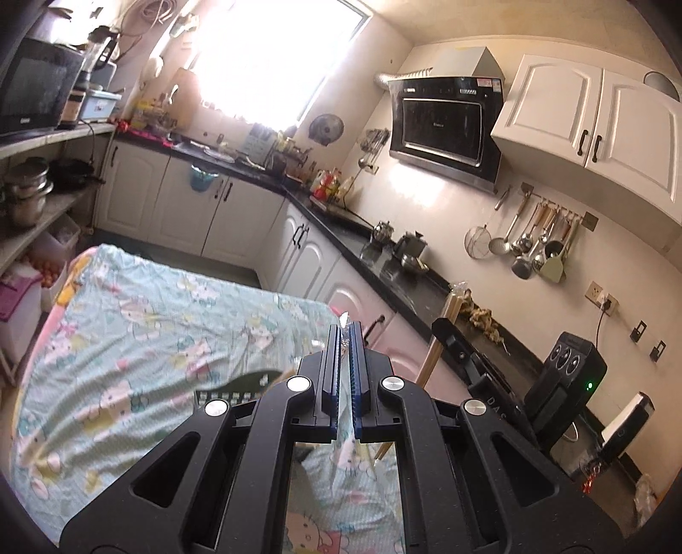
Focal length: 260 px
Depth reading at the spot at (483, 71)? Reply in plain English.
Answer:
95.3 centimetres, roughly.
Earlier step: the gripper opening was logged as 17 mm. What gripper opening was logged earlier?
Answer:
The gripper opening was logged as 17 mm.
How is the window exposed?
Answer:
Overexposed, washed out to white
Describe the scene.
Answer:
This is a kitchen with cabinets along the walls, a range hood, and utensils hanging on a rail. A cartoon-print cloth covers a large surface in the foreground, and shelves on the left hold a microwave and pots. The black jaws of a gripper reach in from the bottom.
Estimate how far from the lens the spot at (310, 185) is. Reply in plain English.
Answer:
211.6 centimetres, roughly.
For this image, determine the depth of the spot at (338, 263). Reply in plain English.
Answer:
Close to 108.1 centimetres.
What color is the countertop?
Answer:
Black or very dark
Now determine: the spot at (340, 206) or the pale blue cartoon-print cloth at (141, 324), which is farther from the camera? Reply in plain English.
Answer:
The spot at (340, 206) sits farther back.
